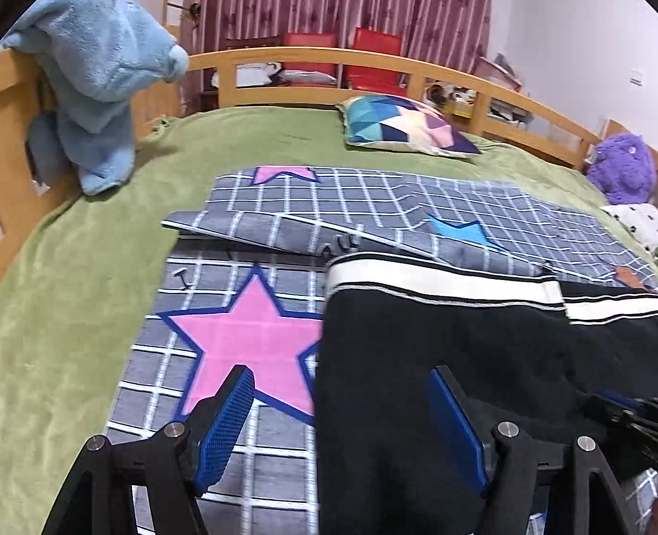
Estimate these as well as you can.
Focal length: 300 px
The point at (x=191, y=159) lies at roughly 22.8 inches from the camera.
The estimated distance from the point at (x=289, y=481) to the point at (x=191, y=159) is 25.0 inches.
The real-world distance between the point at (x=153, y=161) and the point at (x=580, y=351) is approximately 33.3 inches.
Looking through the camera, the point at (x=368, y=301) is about 9.7 inches away.
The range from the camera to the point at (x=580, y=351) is 9.1 inches.
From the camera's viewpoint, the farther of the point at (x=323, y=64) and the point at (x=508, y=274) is the point at (x=323, y=64).
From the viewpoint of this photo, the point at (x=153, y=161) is 22.8 inches away.
